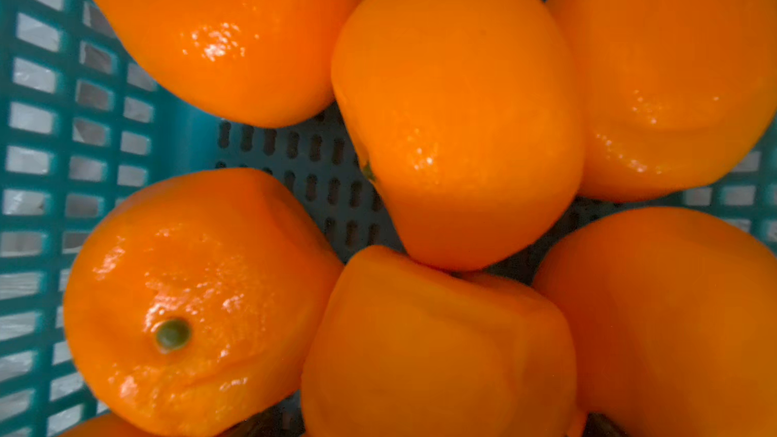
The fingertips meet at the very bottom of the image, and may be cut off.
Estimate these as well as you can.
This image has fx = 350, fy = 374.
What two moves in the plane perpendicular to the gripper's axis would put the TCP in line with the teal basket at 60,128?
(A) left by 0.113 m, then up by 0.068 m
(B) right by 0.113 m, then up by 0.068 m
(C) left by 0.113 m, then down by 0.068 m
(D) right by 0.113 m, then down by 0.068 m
A
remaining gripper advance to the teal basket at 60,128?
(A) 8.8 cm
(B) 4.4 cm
B
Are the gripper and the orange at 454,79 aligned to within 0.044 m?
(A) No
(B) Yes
A
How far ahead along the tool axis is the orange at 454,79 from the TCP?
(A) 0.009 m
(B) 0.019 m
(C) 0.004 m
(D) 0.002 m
B
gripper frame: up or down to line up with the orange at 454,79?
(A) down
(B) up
B
